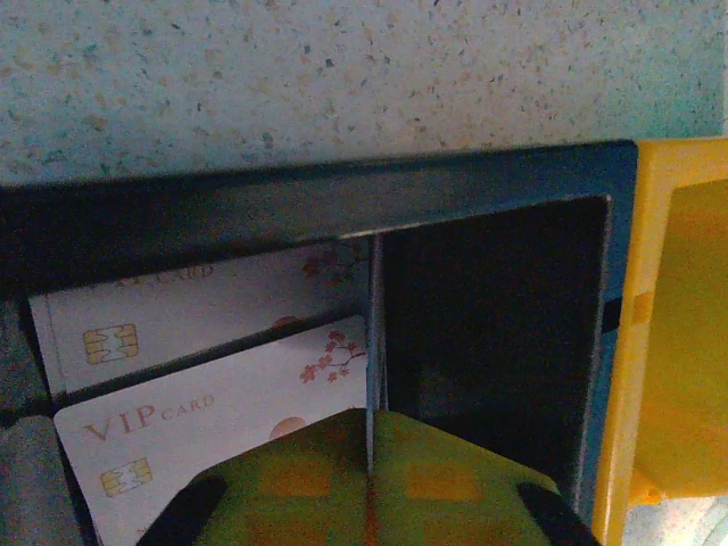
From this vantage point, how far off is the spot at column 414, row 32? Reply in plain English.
Relative to the camera, the spot at column 414, row 32 sits at a depth of 14.1 centimetres.
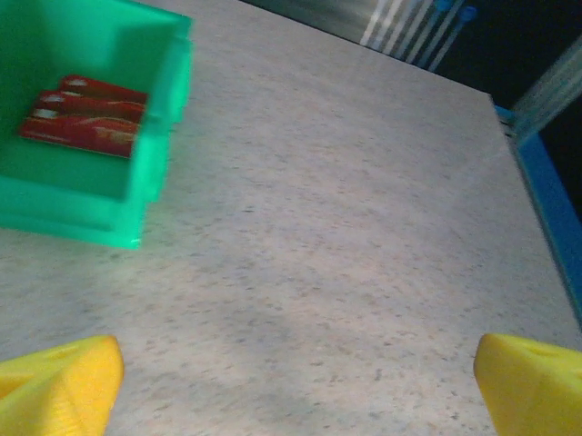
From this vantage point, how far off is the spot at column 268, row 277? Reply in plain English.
Relative to the camera, the spot at column 268, row 277 sits at a depth of 25.7 centimetres.
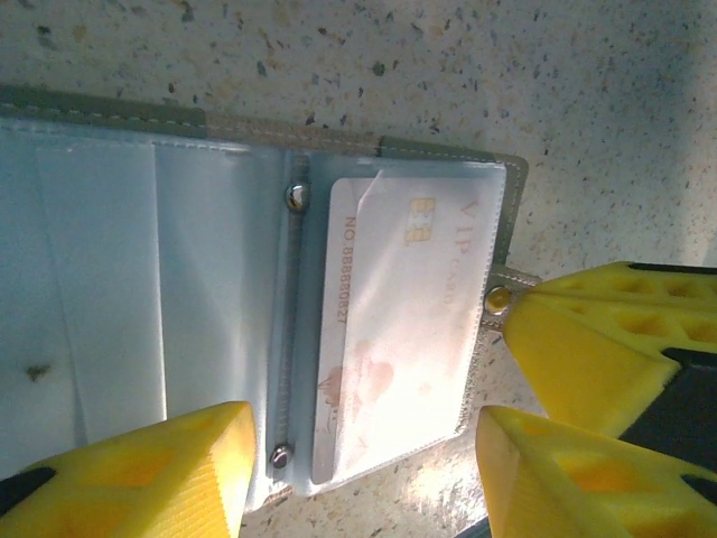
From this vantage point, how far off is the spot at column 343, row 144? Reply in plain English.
Relative to the camera, the spot at column 343, row 144 sits at a depth of 10.9 centimetres.
